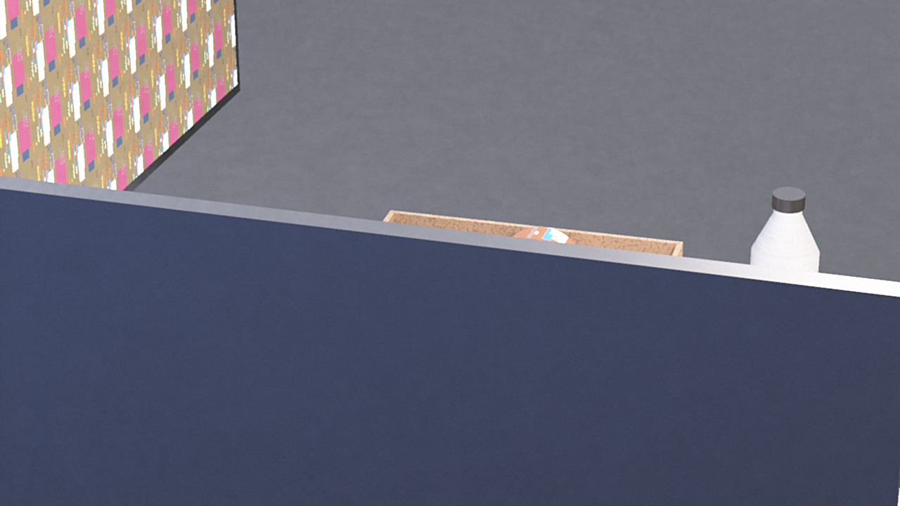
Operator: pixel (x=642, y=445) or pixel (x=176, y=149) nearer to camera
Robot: Pixel (x=642, y=445)
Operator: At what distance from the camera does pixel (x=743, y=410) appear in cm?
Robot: 156 cm
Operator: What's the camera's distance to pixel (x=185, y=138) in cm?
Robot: 240 cm
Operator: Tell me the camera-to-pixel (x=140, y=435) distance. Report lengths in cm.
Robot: 171 cm
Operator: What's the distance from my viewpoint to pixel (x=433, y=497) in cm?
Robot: 166 cm
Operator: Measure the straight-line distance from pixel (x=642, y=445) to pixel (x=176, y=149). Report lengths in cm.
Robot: 92 cm
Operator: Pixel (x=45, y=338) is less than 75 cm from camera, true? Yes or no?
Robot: No
